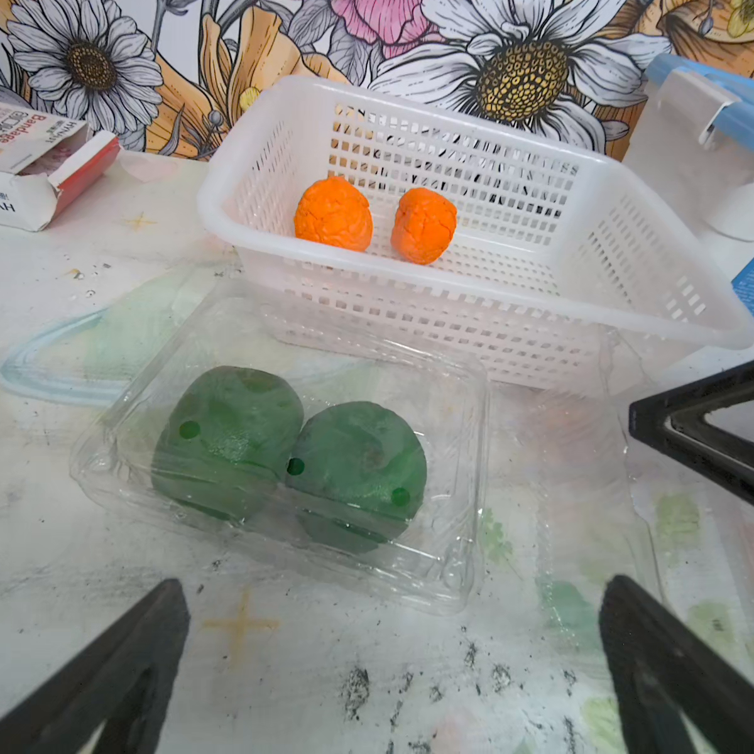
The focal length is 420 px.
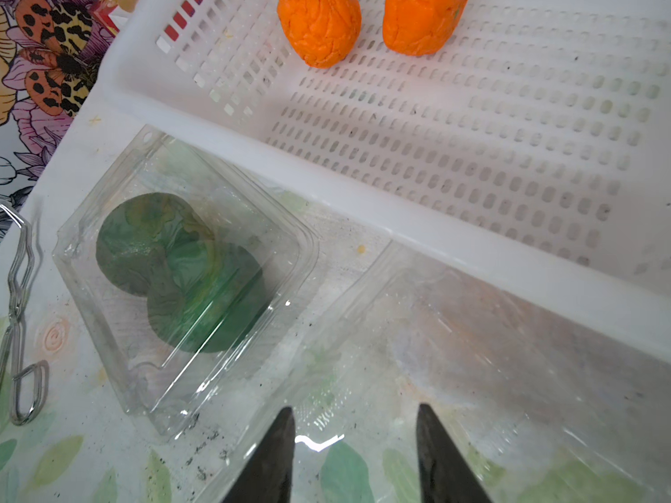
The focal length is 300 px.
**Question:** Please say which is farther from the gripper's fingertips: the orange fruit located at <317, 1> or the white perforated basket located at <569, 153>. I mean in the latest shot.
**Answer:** The orange fruit

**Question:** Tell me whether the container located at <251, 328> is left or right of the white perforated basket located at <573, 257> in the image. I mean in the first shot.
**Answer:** Left

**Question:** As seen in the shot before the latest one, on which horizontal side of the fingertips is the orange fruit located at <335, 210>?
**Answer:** Left

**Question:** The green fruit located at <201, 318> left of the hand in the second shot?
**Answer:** Yes

